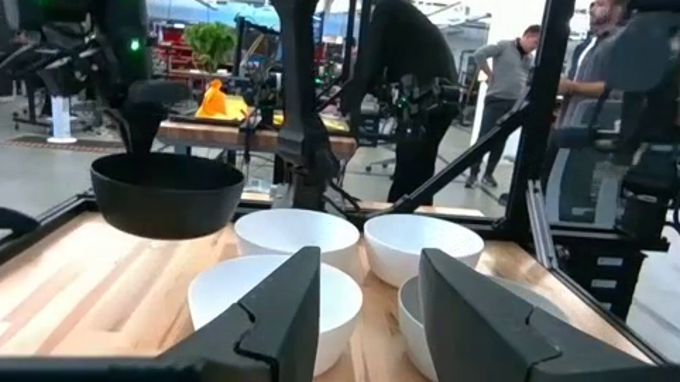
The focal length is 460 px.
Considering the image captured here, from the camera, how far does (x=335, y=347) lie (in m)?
0.386

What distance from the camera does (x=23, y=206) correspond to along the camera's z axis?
3.150 m

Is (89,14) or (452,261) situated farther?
(89,14)

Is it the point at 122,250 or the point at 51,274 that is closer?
the point at 51,274

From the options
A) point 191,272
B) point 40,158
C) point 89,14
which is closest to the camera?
point 89,14

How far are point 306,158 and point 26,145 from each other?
17.007 ft

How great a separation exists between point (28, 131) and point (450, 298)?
634.4cm

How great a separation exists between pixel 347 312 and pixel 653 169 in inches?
26.83

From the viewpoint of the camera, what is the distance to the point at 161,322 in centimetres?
45.7

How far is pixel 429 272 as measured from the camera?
0.095 metres

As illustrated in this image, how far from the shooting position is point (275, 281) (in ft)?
0.278

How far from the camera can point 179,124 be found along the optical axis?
177.0cm

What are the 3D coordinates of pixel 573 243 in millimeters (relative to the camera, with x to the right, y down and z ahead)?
(413, 92, 808)

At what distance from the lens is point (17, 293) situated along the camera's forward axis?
479 mm

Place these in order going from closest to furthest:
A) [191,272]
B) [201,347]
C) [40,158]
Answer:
[201,347], [191,272], [40,158]

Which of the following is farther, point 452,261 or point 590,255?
point 590,255

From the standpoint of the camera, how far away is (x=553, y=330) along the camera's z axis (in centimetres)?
6.7

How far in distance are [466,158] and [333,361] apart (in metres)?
0.459

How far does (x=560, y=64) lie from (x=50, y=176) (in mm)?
4199

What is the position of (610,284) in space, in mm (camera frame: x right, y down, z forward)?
(488, 168, 824)

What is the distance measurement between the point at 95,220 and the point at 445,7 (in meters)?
4.337

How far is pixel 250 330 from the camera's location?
0.066 meters

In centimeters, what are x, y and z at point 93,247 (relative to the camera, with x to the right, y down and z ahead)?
(-33.3, 7.6, 61.1)
